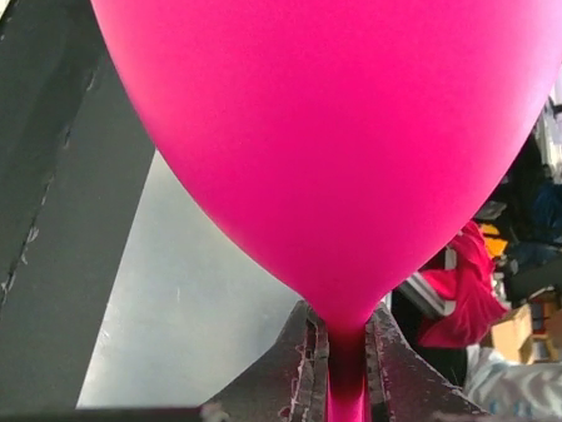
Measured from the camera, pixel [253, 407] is 0.075 metres away.
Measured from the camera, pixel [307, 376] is 0.089 metres away.
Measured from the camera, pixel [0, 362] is 0.323 metres away.
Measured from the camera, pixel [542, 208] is 2.773 metres away.
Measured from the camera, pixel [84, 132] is 0.401 metres away.
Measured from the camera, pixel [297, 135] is 0.076 metres away.
